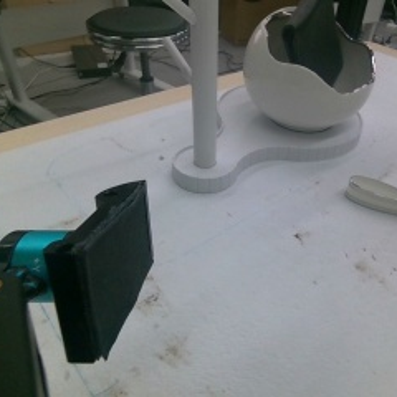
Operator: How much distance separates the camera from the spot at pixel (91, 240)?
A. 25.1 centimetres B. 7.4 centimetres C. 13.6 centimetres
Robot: B. 7.4 centimetres
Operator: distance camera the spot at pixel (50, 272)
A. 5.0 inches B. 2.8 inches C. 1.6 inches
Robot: B. 2.8 inches
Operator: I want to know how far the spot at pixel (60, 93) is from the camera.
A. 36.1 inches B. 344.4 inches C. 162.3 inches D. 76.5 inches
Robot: D. 76.5 inches
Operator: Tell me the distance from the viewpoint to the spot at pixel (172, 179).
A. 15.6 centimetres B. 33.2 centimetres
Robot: B. 33.2 centimetres
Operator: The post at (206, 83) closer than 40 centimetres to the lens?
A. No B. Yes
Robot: B. Yes
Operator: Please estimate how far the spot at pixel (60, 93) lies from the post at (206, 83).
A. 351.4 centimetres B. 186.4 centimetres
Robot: B. 186.4 centimetres
